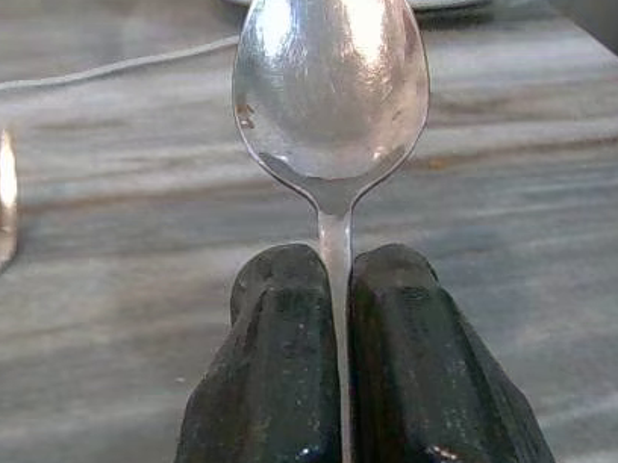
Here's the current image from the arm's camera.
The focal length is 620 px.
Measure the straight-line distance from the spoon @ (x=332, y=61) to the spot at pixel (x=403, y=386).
7.6cm

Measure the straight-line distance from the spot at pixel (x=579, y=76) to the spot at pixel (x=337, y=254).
26.1cm

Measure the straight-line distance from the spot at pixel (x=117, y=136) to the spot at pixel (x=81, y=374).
14.0cm

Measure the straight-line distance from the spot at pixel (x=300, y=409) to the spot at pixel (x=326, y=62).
8.0cm

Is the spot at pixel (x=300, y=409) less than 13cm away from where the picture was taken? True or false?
True

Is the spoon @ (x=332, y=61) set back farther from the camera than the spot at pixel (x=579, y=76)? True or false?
False

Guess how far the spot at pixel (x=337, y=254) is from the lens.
11.8cm

